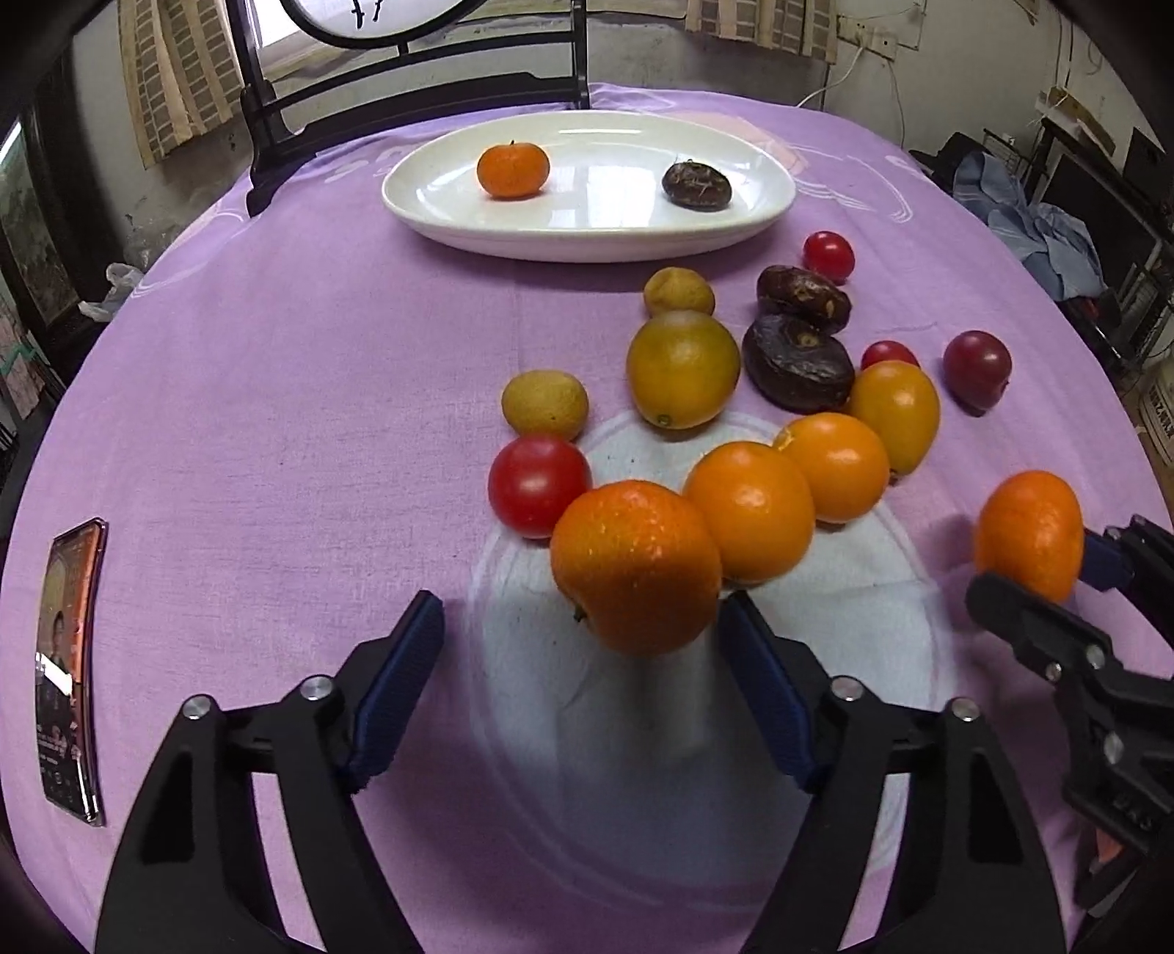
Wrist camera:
### Confirm or deny: the orange at column 633, row 551 is wider than 2.3 cm.
yep

### Which has the lower depth value, the orange at column 633, row 551 or the white plate?
orange

### i need the depth for the red cherry tomato at column 829, row 253
(Unit: cm) A rough figure will do.
19

